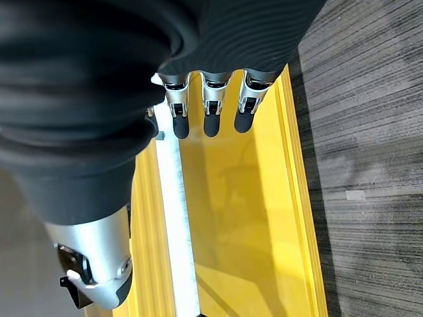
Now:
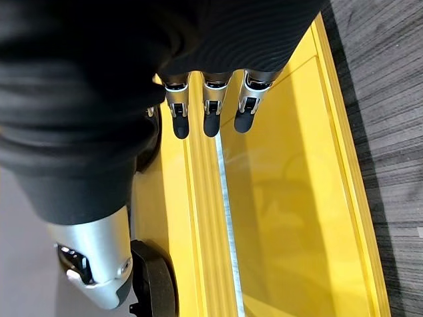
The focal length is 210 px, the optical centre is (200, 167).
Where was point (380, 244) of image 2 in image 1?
[315, 208]
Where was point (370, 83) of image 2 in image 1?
[314, 55]
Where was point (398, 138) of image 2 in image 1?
[335, 109]
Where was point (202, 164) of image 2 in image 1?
hidden
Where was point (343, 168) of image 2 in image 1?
[284, 136]
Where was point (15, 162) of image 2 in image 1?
on the gripper
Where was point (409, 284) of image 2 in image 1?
[339, 242]
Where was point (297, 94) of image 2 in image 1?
hidden
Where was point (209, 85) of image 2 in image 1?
on the gripper
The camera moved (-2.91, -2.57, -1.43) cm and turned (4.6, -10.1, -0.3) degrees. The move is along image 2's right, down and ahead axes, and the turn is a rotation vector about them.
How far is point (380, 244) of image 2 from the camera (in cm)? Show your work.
Match in image 1: (315, 208)
Lens distortion: small
With the camera's turn undone = (315, 208) rotated by (-4.6, 10.1, 0.3) degrees = (372, 233)
Parallax in y = 233 - 244 = -11 px
Pixels from centre = 233 - 167 = 66 px
Depth = (focal length * move down - pixels from centre * move ahead) / parallax = (210 * (-2.57) - 66 * (-1.43)) / (-11) = (-539.7 - (-94.38)) / (-11) = -445.32 / (-11) = 40.5 cm
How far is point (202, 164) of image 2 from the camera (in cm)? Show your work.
Match in image 1: hidden, so can't triangulate
Depth by eye: about 22.7 cm
